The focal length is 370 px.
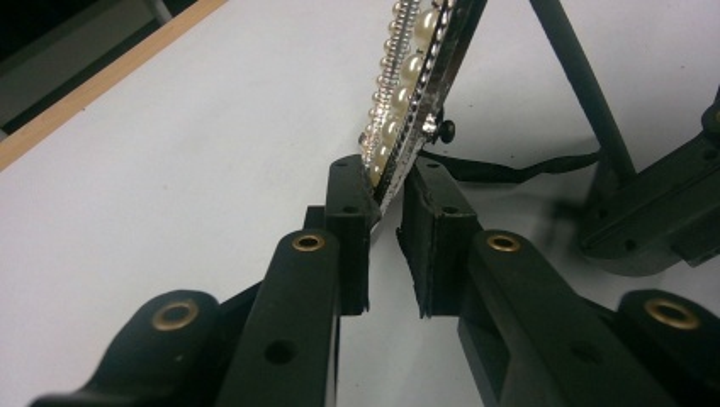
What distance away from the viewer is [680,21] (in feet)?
0.697

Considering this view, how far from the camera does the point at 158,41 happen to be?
0.389m

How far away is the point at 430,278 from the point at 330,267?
0.099 feet

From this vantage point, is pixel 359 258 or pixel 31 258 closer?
pixel 359 258

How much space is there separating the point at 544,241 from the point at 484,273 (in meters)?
0.090

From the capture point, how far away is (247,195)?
0.656ft

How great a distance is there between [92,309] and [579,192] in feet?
0.756

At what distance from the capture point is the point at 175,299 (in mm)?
65

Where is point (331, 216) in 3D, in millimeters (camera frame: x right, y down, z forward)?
(-6, 3, 84)

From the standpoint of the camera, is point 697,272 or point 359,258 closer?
point 359,258

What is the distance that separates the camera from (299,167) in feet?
0.672

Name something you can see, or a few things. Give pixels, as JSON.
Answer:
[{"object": "black stand leg", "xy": [585, 94]}]

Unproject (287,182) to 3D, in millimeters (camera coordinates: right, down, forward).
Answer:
(-39, -12, 199)

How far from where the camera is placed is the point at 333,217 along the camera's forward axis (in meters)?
0.084

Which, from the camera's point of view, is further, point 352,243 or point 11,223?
point 11,223

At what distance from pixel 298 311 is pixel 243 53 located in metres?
0.293

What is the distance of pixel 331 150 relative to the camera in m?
0.208

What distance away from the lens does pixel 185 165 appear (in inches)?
8.93
